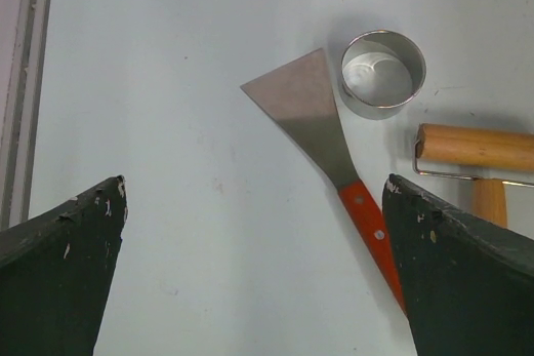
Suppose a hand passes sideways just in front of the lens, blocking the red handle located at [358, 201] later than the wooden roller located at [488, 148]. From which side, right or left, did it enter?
right
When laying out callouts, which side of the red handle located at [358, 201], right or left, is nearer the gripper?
left
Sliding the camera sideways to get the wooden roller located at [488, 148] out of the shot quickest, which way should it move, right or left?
left
